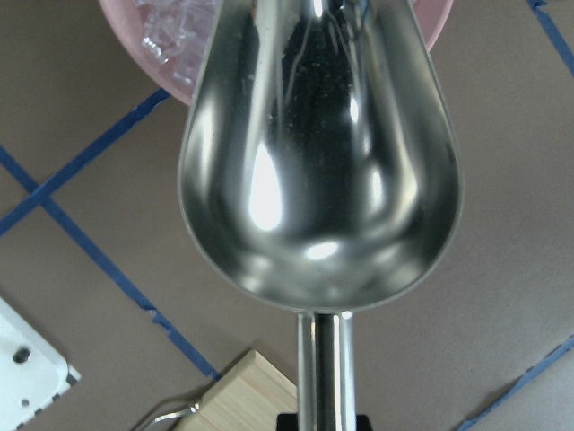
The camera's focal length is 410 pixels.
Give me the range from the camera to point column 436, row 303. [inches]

14.3

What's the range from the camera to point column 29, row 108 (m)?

0.307

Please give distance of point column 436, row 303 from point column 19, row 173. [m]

0.355

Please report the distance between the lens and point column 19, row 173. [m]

0.315

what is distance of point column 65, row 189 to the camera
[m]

0.319

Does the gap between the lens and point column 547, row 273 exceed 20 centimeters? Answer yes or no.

yes

